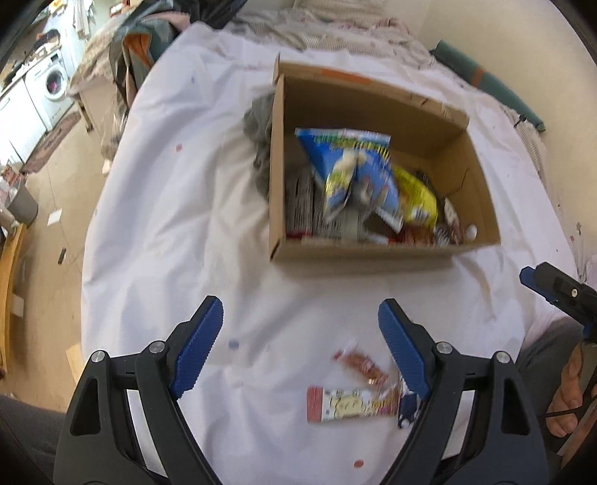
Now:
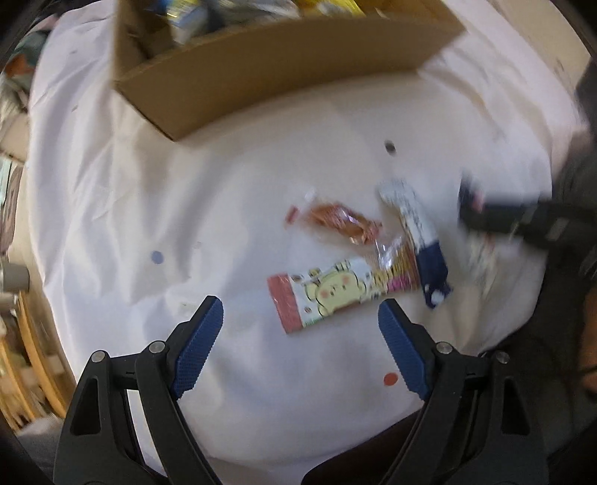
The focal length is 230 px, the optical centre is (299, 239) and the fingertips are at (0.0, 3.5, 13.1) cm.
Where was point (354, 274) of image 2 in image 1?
[362, 399]
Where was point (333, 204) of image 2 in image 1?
[365, 357]
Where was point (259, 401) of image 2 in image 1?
[275, 455]
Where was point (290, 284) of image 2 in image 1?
[322, 395]
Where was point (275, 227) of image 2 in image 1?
[325, 358]
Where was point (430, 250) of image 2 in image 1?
[410, 396]
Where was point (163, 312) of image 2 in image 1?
[220, 379]
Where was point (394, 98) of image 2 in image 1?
[428, 284]
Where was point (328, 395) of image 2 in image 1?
[319, 463]
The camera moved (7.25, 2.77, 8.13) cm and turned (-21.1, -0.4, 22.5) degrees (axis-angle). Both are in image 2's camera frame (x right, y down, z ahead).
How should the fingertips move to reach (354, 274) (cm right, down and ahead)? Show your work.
In image 1: (362, 399)
Lens distortion: too large to triangulate
Depth ~ 14.5 cm
Right of the camera ~ 3.6 cm
Down from the camera ~ 2.3 cm
From the fingertips = (right, down, depth) - fingertips = (3.6, 2.3, 14.5) - (0.0, 3.5, 13.1) = (3.6, -1.2, 1.4) cm
Between the fingers? no
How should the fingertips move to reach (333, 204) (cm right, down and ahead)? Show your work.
In image 1: (365, 357)
Lens distortion: too large to triangulate
Depth ~ 15.6 cm
Right of the camera = (x - centre x) * depth / focal length = (333 - 299) * 15.6 / 230 = 2.3 cm
Down from the camera = (y - centre y) * depth / focal length = (204 - 239) * 15.6 / 230 = -2.4 cm
From the fingertips = (right, down, depth) - fingertips = (2.3, -2.4, 15.6) - (0.0, 3.5, 13.1) = (2.3, -5.9, 2.5) cm
Between the fingers? no
